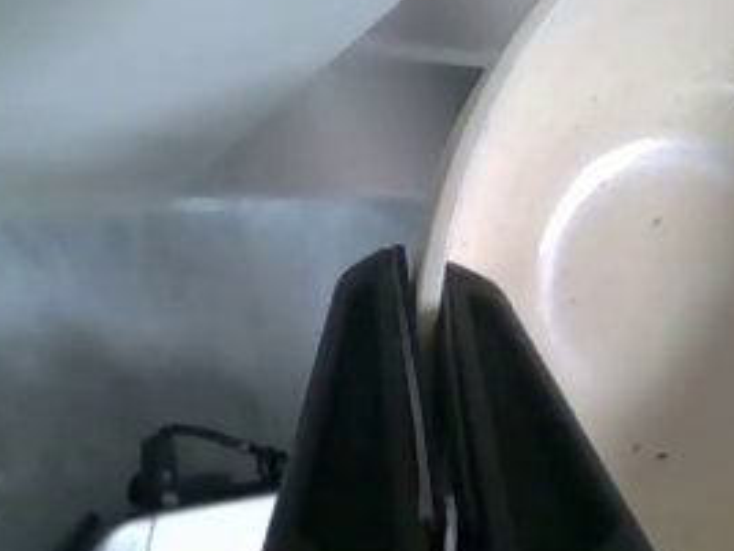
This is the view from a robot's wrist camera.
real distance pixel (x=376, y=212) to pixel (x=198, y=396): 25 cm
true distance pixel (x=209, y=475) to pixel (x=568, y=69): 51 cm
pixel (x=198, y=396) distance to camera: 78 cm
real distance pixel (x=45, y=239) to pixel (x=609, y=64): 65 cm
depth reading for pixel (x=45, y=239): 72 cm
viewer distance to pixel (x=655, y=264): 17 cm
